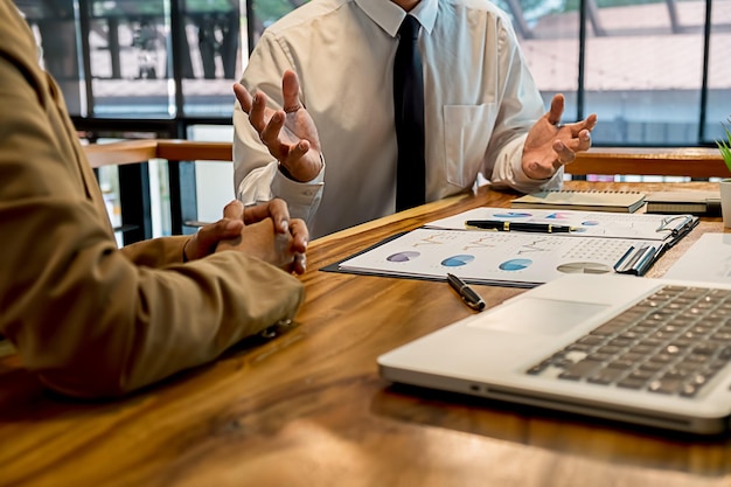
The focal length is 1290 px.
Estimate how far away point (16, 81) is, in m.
0.99
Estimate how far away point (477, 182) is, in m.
1.97
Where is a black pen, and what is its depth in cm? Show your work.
Location: (519, 227)
Edges: (465, 223), (577, 229)
Apparent size = √((577 - 465)² + (229 - 223)²) = 112 px
Physical size ≈ 12.9 cm
Distance = focal length × physical size / apparent size = 1290 × 12.9 / 112 = 148.6 cm
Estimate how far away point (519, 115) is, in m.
1.98
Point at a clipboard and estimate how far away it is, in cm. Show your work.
Location: (513, 252)
Edges: (324, 270), (695, 224)
Apparent size = √((695 - 324)² + (270 - 224)²) = 374 px
Physical size ≈ 38.9 cm
Distance = focal length × physical size / apparent size = 1290 × 38.9 / 374 = 134.2 cm
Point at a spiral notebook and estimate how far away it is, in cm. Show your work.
Location: (583, 201)
Edges: (512, 201), (644, 201)
Apparent size = 644 - 512 = 132 px
Physical size ≈ 17.4 cm
Distance = focal length × physical size / apparent size = 1290 × 17.4 / 132 = 170.0 cm
